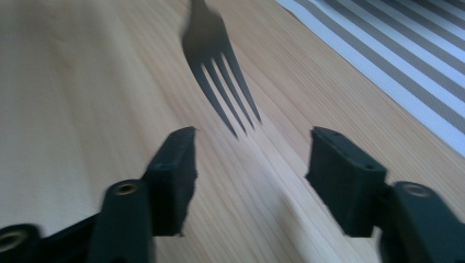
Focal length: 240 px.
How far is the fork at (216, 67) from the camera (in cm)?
20.8
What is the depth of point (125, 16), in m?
0.250
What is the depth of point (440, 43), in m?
0.196
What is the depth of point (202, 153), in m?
0.161
